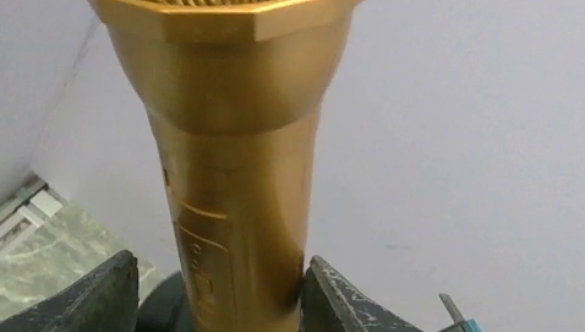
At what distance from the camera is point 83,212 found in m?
0.544

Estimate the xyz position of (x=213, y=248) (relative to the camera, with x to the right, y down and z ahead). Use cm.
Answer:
(-1.7, 1.8, 11.4)

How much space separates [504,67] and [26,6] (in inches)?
12.18

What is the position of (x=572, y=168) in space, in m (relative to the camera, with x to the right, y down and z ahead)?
(0.191, 0.002, 0.381)

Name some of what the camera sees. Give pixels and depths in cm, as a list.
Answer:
- gold metal microphone (233, 150): 9.6 cm

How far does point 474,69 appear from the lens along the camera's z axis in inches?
14.54

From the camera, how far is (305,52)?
86 millimetres

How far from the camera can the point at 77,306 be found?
9.5 cm

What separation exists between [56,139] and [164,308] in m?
0.383

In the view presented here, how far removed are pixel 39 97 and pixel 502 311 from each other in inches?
17.13

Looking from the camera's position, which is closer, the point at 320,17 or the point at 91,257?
the point at 320,17

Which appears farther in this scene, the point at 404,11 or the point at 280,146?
the point at 404,11

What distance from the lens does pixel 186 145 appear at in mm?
97

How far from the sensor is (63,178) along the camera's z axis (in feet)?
1.786

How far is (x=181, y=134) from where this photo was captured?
95mm

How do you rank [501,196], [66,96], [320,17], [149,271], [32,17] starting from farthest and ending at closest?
[149,271], [66,96], [501,196], [32,17], [320,17]

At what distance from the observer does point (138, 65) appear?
8.8 centimetres
